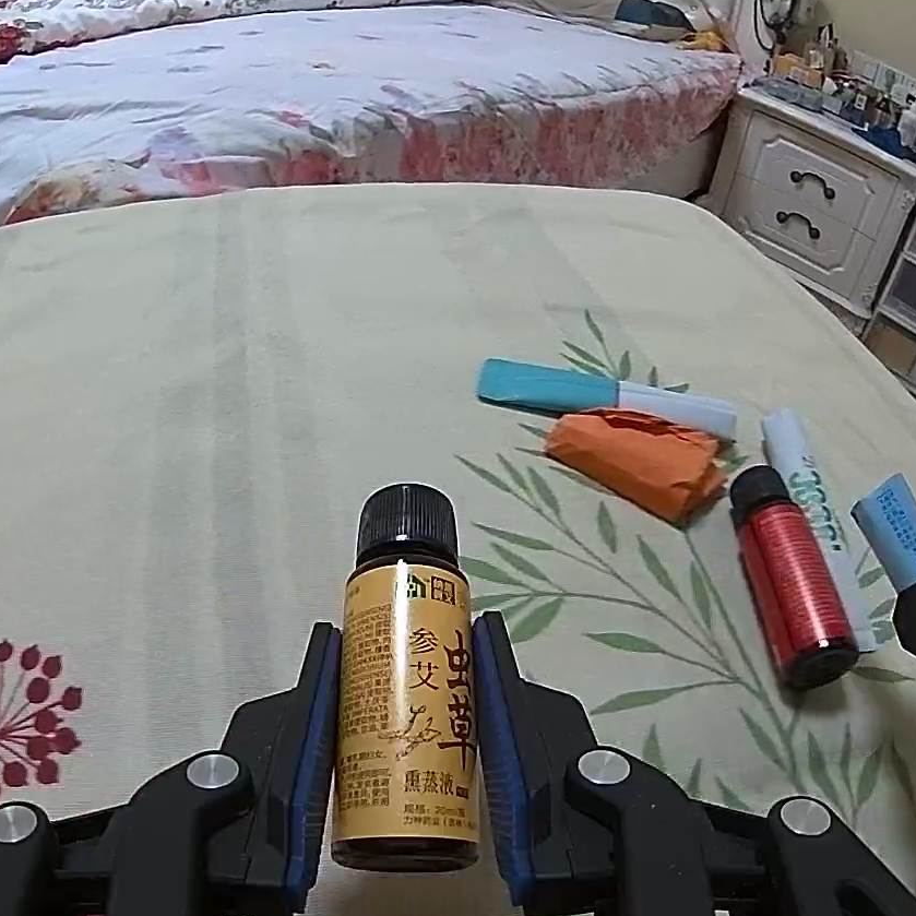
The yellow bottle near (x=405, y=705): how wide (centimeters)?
about 2.1 centimeters
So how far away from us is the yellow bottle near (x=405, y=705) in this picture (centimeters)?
about 9.7 centimeters
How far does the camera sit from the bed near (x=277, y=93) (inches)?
about 21.8 inches
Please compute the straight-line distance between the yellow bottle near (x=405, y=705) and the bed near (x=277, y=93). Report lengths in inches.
about 24.3 inches
